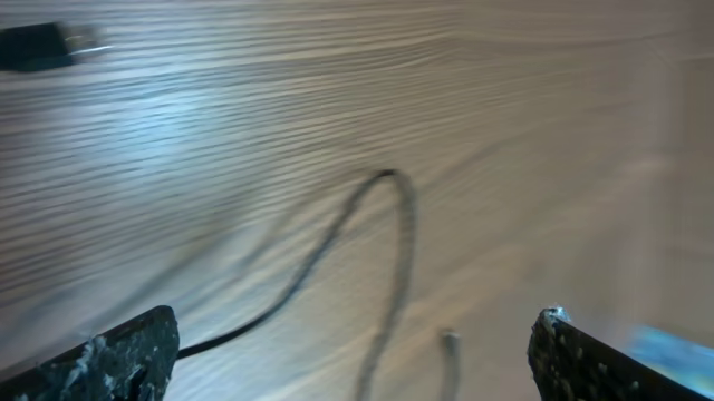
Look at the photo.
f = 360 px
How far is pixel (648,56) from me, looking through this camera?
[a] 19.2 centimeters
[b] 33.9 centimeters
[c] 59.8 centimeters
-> c
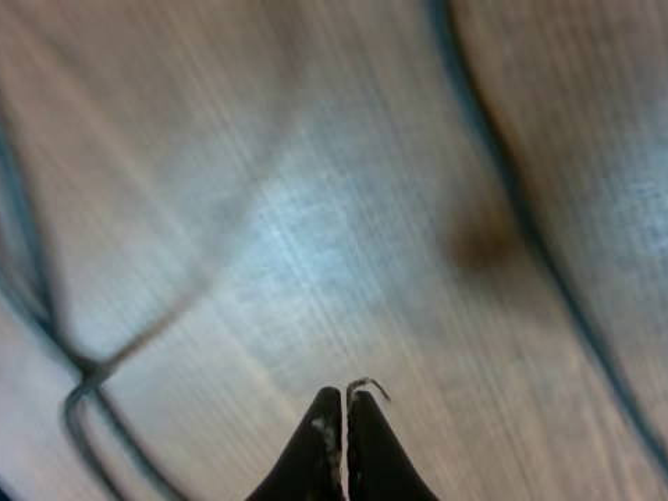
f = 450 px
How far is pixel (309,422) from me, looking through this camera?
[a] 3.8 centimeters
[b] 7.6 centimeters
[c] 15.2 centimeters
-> b
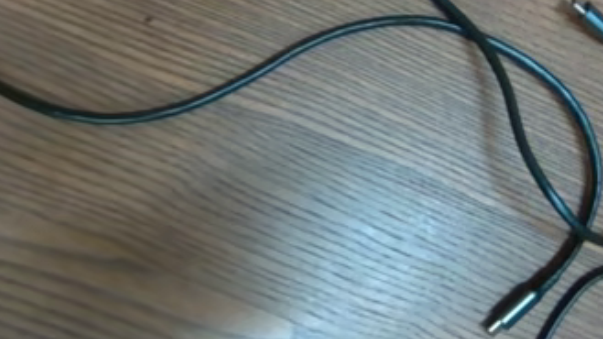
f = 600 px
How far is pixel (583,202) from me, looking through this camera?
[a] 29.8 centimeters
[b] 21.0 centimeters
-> a
